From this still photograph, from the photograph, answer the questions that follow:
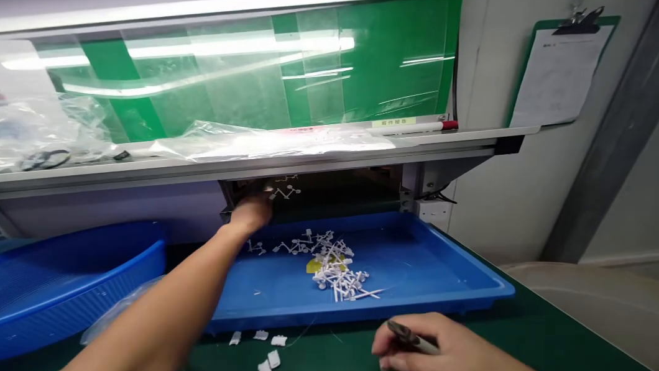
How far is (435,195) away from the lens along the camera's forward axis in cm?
63.7

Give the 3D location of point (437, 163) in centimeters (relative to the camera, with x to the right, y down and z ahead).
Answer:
(29.8, -8.1, 57.9)

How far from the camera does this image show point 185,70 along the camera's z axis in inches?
16.44

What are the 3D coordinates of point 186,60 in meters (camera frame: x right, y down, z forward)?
(-0.306, -0.353, 0.412)

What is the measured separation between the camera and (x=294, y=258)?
1.713 ft

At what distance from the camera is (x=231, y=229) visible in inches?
12.36

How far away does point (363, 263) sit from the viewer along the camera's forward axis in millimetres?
490

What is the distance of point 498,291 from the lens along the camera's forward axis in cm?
32.9

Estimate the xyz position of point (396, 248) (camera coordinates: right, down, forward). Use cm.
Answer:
(18.7, 23.8, 56.8)

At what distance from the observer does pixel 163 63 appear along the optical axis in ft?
1.32

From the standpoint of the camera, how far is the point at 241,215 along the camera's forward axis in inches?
14.16

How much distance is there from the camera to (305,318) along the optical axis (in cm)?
30.4
